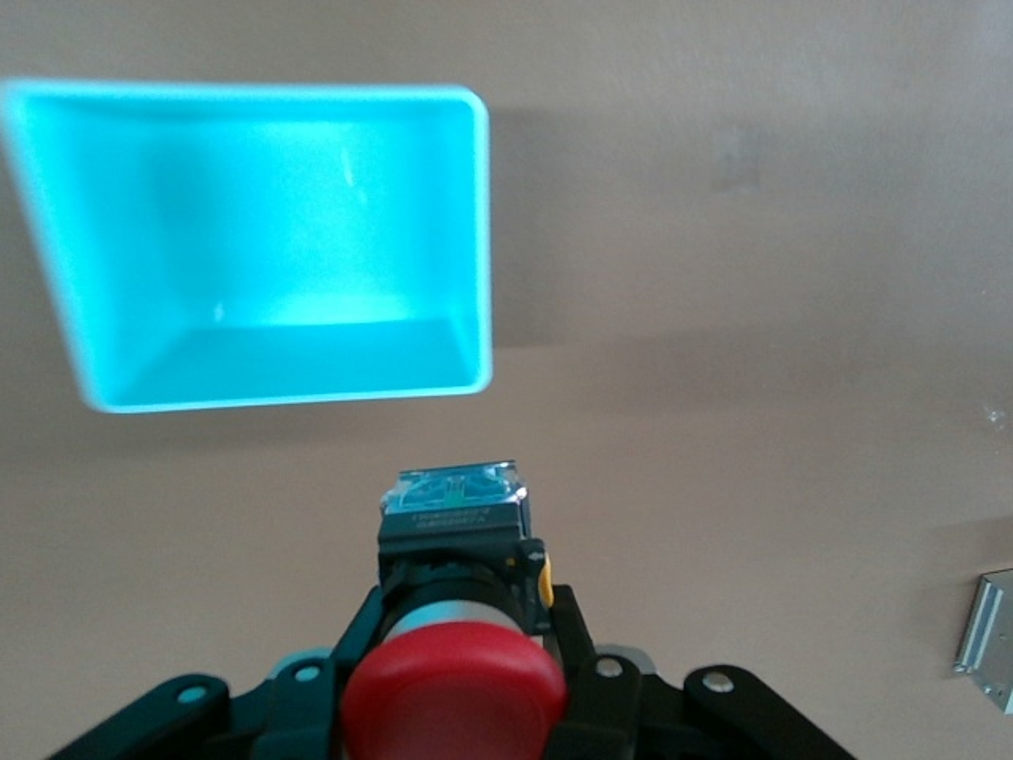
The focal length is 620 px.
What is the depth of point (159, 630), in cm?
34.6
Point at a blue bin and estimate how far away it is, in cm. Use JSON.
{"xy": [247, 246], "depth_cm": 27.2}
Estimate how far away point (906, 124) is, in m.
0.295
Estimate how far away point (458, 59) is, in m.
0.256
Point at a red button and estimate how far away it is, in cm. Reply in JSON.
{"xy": [451, 689], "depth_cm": 9.5}
